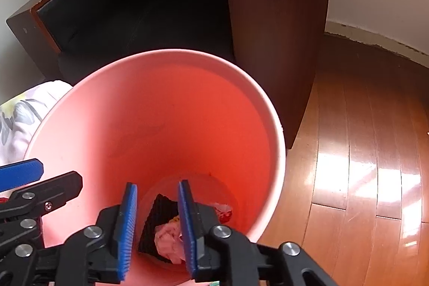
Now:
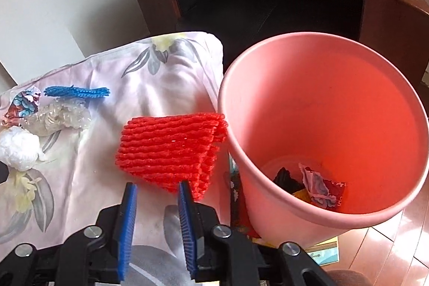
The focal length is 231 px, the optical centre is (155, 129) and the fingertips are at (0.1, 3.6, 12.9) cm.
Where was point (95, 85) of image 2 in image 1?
out of view
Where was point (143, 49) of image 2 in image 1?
out of view
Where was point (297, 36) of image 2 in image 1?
[112, 66]
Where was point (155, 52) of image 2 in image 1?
[5, 120]
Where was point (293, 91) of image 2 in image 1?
[135, 120]
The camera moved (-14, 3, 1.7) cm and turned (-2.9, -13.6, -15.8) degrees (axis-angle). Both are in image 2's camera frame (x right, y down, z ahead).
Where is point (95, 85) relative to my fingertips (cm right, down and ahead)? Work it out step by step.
Same point in image 1: out of view, so can't triangulate
Estimated depth ≈ 32.9 cm
Right of the camera ≈ -8.9 cm
Down from the camera ≈ -6.5 cm
From the fingertips = (right, down, depth) − fingertips = (-8.9, -6.5, 32.9) − (0.1, 3.6, 12.9) = (-9.0, -10.1, 20.0) cm
Between the fingers? no
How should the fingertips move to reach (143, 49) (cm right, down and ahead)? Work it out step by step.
Same point in image 1: out of view, so can't triangulate
Estimated depth ≈ 33.4 cm
Right of the camera ≈ -1.9 cm
Down from the camera ≈ -12.0 cm
From the fingertips = (right, down, depth) − fingertips = (-1.9, -12.0, 33.4) − (0.1, 3.6, 12.9) = (-2.0, -15.6, 20.5) cm
Between the fingers? no
